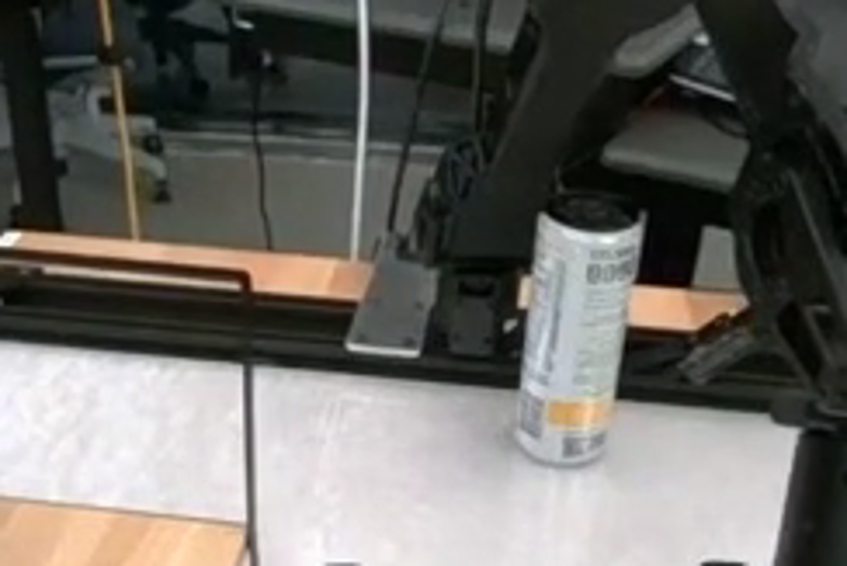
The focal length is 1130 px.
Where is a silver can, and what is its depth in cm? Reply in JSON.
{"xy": [591, 230], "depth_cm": 59.1}
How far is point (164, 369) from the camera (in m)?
0.727
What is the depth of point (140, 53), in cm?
324.1
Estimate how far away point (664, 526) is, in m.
0.622
